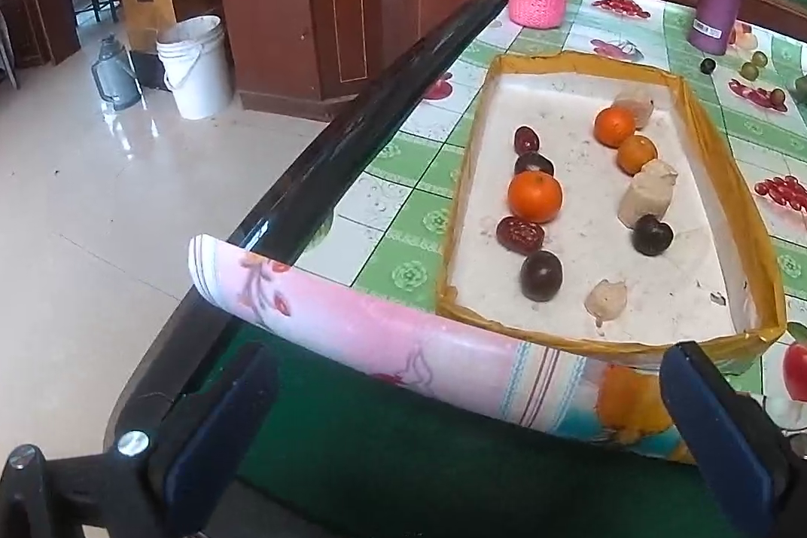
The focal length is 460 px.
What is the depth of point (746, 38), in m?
0.612
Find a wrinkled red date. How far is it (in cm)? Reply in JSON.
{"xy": [518, 233], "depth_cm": 27.6}
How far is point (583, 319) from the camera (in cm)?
24.9
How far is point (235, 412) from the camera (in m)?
0.079
